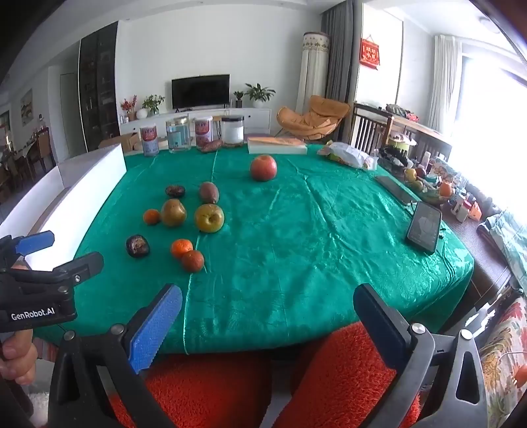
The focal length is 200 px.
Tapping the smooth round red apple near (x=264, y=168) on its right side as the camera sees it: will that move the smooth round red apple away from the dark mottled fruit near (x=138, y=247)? no
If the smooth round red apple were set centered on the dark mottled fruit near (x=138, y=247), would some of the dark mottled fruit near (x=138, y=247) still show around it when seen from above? no
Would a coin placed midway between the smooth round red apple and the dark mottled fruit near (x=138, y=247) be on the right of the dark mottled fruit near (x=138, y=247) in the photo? yes
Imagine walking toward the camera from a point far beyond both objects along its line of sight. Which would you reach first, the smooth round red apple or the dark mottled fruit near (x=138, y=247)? the smooth round red apple
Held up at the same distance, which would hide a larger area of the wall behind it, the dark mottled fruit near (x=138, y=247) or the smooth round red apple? the smooth round red apple
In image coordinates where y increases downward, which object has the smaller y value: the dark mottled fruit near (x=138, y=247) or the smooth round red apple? the smooth round red apple
